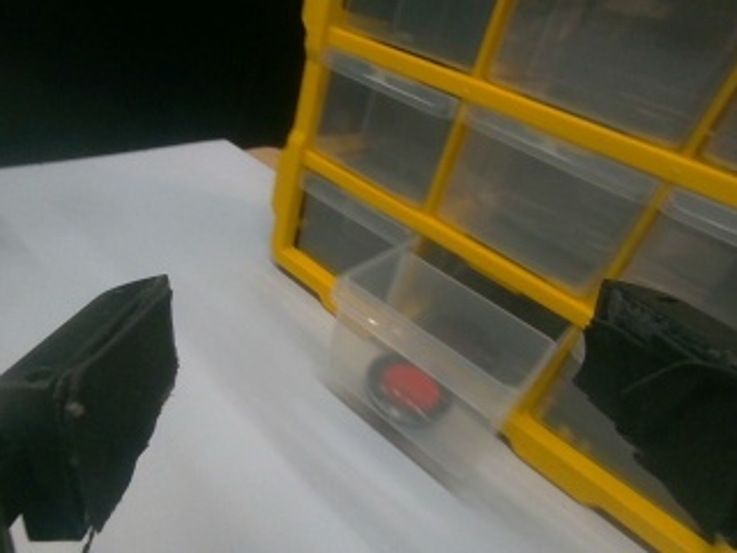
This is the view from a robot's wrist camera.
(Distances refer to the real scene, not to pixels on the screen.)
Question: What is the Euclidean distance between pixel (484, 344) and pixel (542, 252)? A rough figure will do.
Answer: approximately 0.07 meters

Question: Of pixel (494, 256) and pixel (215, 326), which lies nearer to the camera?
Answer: pixel (494, 256)

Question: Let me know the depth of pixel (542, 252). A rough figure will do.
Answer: approximately 0.32 meters

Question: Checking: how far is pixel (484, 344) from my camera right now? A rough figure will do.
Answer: approximately 0.34 meters

